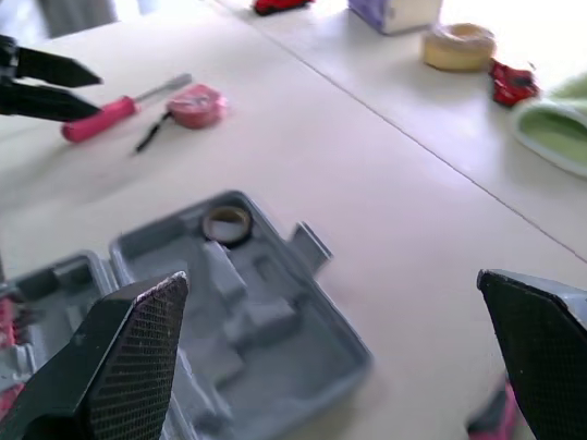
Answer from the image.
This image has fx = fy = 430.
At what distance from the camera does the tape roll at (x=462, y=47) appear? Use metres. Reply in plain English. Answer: Along the camera's viewing axis, the tape roll at (x=462, y=47) is 0.499 metres out.
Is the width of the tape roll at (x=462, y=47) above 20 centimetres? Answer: No
